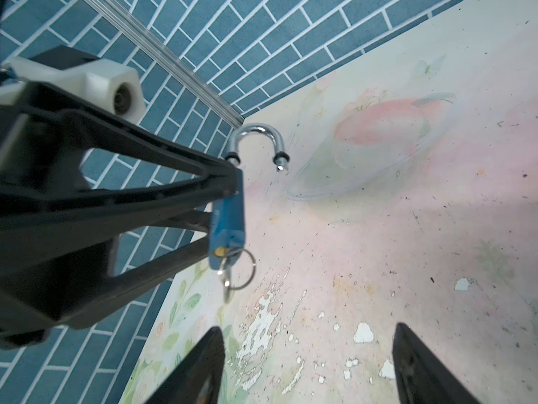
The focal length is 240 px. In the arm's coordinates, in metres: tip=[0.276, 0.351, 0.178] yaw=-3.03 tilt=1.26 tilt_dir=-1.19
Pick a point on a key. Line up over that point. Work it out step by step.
Key: pixel (230, 253)
Going straight down, the gripper lands at: (434, 377)
Gap right in the picture ~ -0.024 m
Gap up in the picture ~ 0.032 m
Picture right, in the arm's axes = (cos(yaw), sin(yaw)) = (cos(-3.03), sin(-3.03)) = (-0.994, -0.111)
Picture up, in the arm's axes = (-sin(yaw), cos(yaw)) = (0.111, -0.994)
Move = gap right * picture right + gap up * picture up = -0.024 * (-0.994, -0.111) + 0.032 * (0.111, -0.994) = (0.027, -0.029) m
Goal = tip + move = (0.276, 0.351) + (0.027, -0.029) = (0.303, 0.322) m
Length of the move = sqrt(0.027**2 + (-0.029)**2) = 0.040 m
Already lined up (within 0.02 m)? 0.040 >= 0.02, so no
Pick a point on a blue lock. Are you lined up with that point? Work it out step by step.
Blue lock: pixel (229, 219)
Going straight down, the gripper lands at: (434, 377)
Gap right in the picture ~ -0.016 m
Gap up in the picture ~ 0.042 m
Picture right, in the arm's axes = (cos(yaw), sin(yaw)) = (cos(-3.03), sin(-3.03)) = (-0.994, -0.111)
Picture up, in the arm's axes = (-sin(yaw), cos(yaw)) = (0.111, -0.994)
Move = gap right * picture right + gap up * picture up = -0.016 * (-0.994, -0.111) + 0.042 * (0.111, -0.994) = (0.021, -0.040) m
Goal = tip + move = (0.276, 0.351) + (0.021, -0.040) = (0.297, 0.311) m
Length of the move = sqrt(0.021**2 + (-0.040)**2) = 0.045 m
Lined up (within 0.02 m)? 0.045 >= 0.02, so no
